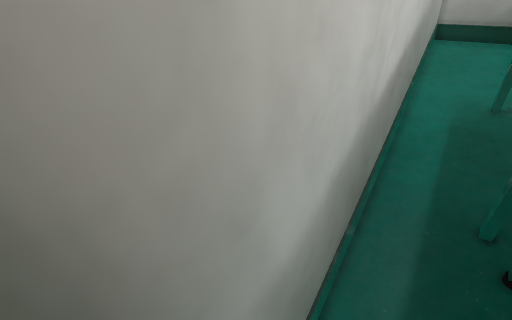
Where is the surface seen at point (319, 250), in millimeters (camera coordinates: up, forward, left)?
(-238, 800, -167)

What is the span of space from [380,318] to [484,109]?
1368 millimetres

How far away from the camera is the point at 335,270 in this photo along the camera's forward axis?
105.0 centimetres

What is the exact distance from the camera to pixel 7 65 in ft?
0.447

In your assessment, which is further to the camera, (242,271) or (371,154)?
(371,154)

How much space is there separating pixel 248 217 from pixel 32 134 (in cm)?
26.9

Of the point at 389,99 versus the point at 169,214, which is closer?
the point at 169,214

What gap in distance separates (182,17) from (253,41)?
9.7 cm

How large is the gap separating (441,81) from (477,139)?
602 millimetres

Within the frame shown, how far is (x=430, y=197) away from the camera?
1.289 m

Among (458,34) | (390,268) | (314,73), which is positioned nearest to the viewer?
(314,73)

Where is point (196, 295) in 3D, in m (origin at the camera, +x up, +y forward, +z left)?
(-0.145, 0.326, 0.064)

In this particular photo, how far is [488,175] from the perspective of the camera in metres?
1.335

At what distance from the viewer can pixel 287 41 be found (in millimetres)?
355

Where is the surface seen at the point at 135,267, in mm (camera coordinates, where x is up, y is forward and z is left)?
(-84, 237, 94)

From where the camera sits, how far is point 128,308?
24.2 cm

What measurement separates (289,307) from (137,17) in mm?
666

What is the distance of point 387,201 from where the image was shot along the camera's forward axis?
1304mm

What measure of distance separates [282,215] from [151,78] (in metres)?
0.340

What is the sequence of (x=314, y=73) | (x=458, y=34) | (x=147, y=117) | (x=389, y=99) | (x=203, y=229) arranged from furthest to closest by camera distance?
(x=458, y=34) → (x=389, y=99) → (x=314, y=73) → (x=203, y=229) → (x=147, y=117)

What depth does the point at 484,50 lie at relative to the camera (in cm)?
218.0

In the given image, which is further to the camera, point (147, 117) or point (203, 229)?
point (203, 229)

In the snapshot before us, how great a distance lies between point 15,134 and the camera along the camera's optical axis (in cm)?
14.6
